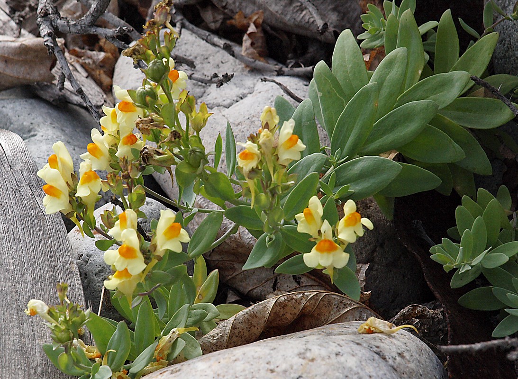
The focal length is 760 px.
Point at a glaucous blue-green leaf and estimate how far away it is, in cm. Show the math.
Pixel: (412, 48)
Edges: (407, 10), (414, 84)
Span in pixels = √((414 − 407)² + (84 − 10)²) = 74 px
Physical span ≈ 4.0 cm
Distance = focal length × physical span / span in pixels = 760 × 4.0 / 74 = 41.1 cm
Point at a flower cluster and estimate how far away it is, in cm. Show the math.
Pixel: (330, 234)
Edges: (315, 267), (349, 199)
Span in pixels = √((349 − 315)² + (267 − 199)²) = 76 px
Physical span ≈ 3.3 cm
Distance = focal length × physical span / span in pixels = 760 × 3.3 / 76 = 33.0 cm
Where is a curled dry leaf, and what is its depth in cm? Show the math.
Pixel: (284, 319)
Edges: (198, 340), (363, 305)
Span in pixels = √((363 − 198)² + (340 − 305)²) = 169 px
Physical span ≈ 8.8 cm
Distance = focal length × physical span / span in pixels = 760 × 8.8 / 169 = 39.6 cm
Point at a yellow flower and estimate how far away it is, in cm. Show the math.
Pixel: (326, 252)
Edges: (325, 220), (331, 280)
Span in pixels = √((331 − 325)² + (280 − 220)²) = 60 px
Physical span ≈ 2.6 cm
Distance = focal length × physical span / span in pixels = 760 × 2.6 / 60 = 32.9 cm
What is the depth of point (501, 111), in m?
0.415
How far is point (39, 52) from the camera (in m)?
0.542
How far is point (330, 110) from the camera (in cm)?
41.5
